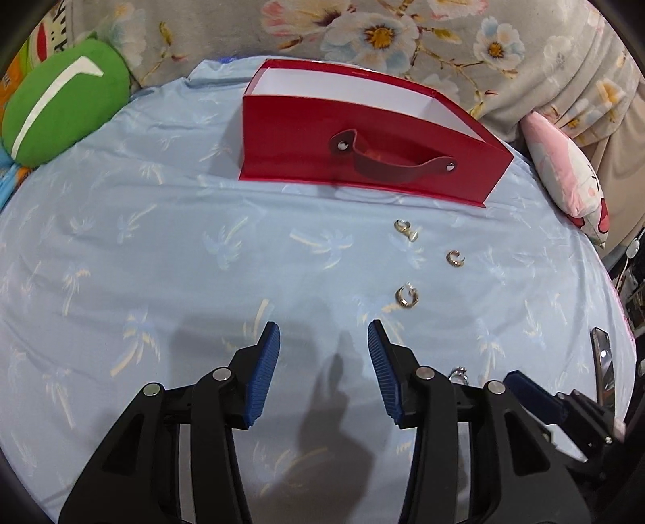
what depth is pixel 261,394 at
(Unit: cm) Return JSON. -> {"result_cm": 7.9}
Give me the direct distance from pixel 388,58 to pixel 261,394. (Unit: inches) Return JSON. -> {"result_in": 25.7}
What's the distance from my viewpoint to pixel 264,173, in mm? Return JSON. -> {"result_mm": 241}
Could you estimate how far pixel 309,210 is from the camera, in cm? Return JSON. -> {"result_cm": 22.3}
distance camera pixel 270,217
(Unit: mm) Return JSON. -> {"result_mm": 210}
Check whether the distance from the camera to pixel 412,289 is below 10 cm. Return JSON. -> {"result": false}
